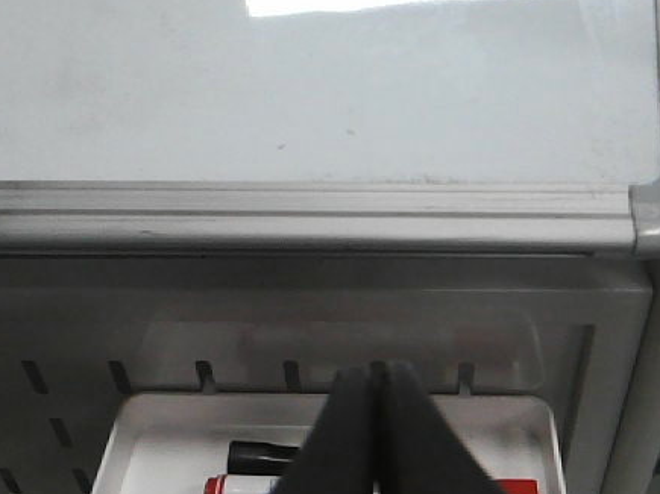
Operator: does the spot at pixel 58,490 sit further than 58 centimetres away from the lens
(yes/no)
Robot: No
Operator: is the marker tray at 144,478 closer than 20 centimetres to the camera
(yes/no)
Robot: No
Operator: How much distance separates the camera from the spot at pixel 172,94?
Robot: 23.9 centimetres
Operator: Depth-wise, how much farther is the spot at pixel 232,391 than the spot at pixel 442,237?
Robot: 14.0 centimetres
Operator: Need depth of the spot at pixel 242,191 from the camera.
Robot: 23.1 centimetres
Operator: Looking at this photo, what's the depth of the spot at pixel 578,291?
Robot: 27.2 centimetres
